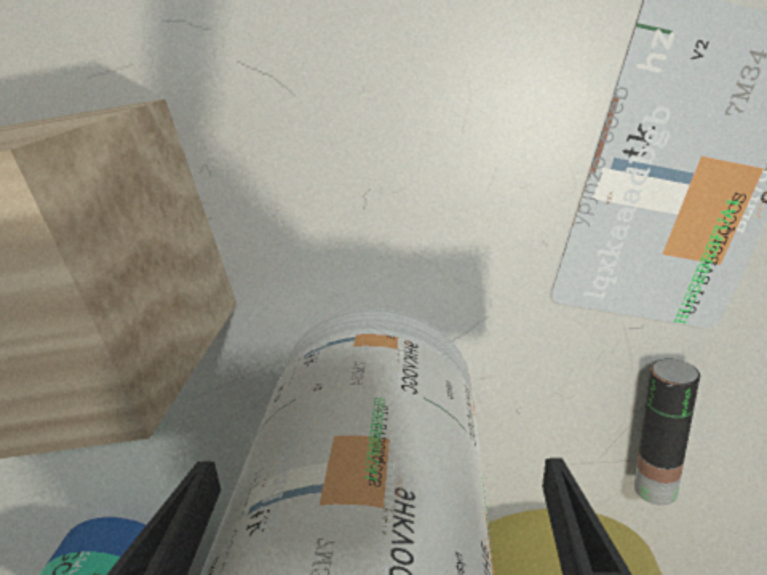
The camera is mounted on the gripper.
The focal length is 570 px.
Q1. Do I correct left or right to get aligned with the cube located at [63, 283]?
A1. Left.

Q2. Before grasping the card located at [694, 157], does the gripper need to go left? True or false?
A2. False.

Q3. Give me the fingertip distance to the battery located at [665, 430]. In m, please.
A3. 0.098 meters.

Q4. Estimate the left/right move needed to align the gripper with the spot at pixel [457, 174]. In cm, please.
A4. 1.9 centimeters right.

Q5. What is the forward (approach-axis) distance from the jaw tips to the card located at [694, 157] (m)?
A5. 0.059 meters.

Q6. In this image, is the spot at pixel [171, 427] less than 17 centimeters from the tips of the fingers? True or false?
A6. True.

